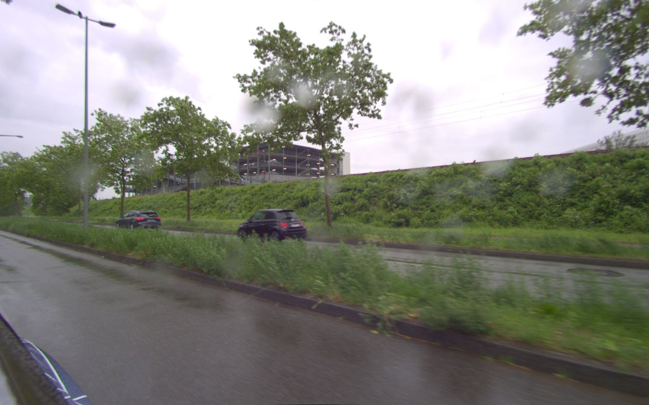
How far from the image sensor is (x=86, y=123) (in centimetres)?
1538

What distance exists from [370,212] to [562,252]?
20.9 m

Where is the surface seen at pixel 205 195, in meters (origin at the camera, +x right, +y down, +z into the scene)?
(-20.83, -1.03, 61.45)

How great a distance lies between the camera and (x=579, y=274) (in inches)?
378

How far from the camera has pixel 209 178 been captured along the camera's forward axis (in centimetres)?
2743

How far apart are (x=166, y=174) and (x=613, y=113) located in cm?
2971

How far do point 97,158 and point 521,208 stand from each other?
43.0 metres

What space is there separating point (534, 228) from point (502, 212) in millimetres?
2232

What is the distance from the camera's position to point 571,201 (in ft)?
71.7

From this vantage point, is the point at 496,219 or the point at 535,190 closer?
the point at 496,219

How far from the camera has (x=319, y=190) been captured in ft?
135

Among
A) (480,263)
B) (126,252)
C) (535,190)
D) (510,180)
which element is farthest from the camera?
(510,180)

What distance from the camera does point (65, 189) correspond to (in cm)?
4976

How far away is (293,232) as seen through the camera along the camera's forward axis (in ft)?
44.2

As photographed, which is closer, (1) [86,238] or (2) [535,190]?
(1) [86,238]

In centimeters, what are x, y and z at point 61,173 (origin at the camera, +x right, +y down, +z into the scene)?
(-3491, -358, 4552)

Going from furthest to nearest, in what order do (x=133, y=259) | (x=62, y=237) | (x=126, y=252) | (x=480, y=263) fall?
(x=62, y=237)
(x=480, y=263)
(x=126, y=252)
(x=133, y=259)

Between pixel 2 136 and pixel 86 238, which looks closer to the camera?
pixel 86 238

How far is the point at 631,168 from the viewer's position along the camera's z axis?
72.9ft

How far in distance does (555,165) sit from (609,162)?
10.3ft

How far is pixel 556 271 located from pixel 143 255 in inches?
458

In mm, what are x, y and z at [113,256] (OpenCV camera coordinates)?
(-6218, 1626, 10168)

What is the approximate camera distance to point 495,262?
10.7m
